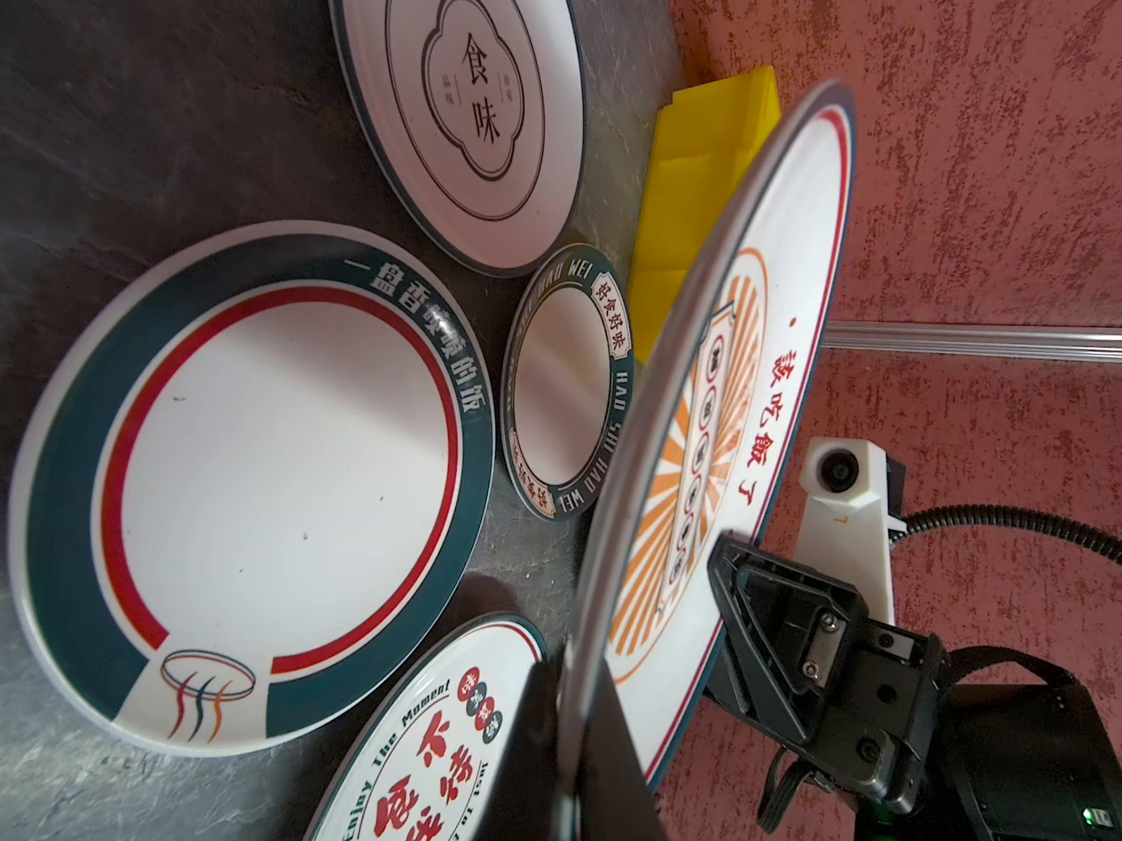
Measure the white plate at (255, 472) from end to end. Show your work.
Real size ≈ 17.6 cm
Opposite edges: (60, 366), (442, 609)
Size in the image = √((442 − 60)² + (609 − 366)²) = 453 px
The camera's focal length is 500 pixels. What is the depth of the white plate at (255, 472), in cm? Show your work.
Depth = focal length × real size ÷ size in the image = 500 × 17.6 ÷ 453 = 19.4 cm
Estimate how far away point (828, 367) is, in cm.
86.7
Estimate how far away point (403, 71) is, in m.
0.214
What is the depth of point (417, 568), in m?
0.247
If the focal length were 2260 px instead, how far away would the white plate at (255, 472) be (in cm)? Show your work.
Depth = focal length × real size ÷ size in the image = 2260 × 17.6 ÷ 453 = 87.8 cm
